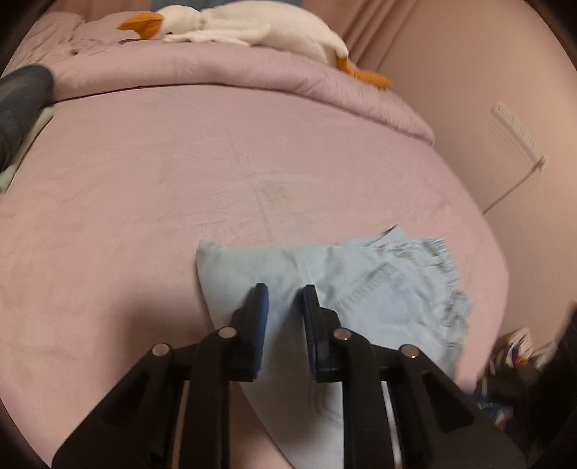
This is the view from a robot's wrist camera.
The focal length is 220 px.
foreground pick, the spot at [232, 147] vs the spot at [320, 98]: spot at [232, 147]
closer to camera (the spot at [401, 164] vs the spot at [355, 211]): spot at [355, 211]
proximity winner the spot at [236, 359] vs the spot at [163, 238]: spot at [236, 359]
